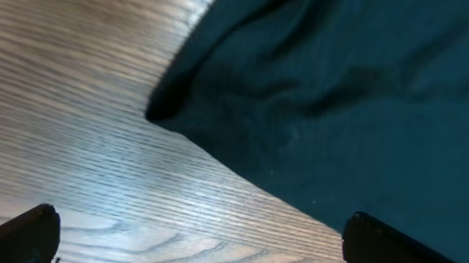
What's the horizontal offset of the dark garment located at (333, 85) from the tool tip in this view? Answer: For the dark garment located at (333, 85): 3.0 in right.
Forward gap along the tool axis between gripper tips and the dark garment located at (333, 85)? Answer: 3.8 in ahead.
